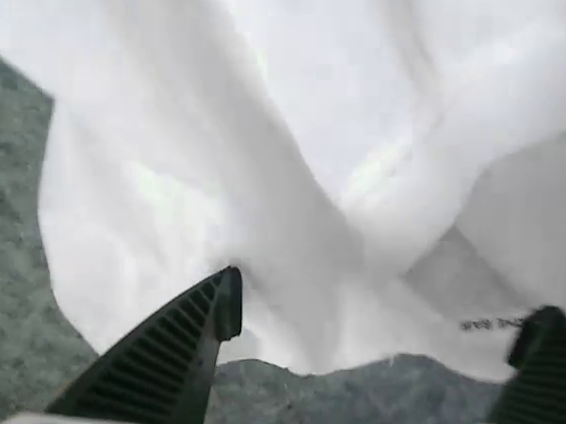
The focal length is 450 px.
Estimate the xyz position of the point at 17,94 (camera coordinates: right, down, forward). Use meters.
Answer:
(-0.077, -0.034, 0.131)

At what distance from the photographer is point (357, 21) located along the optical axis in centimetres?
11.8

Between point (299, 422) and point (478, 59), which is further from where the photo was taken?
point (299, 422)

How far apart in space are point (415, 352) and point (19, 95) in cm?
15.4

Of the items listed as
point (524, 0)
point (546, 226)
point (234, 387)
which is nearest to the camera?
point (524, 0)

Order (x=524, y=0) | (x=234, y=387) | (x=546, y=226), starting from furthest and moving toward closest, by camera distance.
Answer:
(x=234, y=387) → (x=546, y=226) → (x=524, y=0)

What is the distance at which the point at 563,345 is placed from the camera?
0.093 metres

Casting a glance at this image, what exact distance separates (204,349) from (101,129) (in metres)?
0.074

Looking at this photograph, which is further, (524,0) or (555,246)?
(555,246)

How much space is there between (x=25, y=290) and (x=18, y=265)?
11 millimetres

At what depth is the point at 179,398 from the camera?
0.086 m

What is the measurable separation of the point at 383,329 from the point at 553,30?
4.17 inches

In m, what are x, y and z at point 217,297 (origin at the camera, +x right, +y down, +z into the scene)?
(-0.017, 0.022, 0.116)

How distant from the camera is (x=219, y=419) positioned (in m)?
0.194

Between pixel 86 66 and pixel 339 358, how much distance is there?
13.1cm

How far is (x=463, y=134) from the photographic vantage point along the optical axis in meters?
0.130

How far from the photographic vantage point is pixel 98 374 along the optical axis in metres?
0.085

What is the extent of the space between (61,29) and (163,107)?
3.3 cm

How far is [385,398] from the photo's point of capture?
18.2 cm

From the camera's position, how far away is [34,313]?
169 millimetres

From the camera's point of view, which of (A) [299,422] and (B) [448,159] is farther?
(A) [299,422]

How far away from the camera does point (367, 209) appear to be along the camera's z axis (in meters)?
0.143

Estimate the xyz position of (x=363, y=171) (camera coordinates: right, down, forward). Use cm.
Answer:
(2.4, -1.2, 13.7)
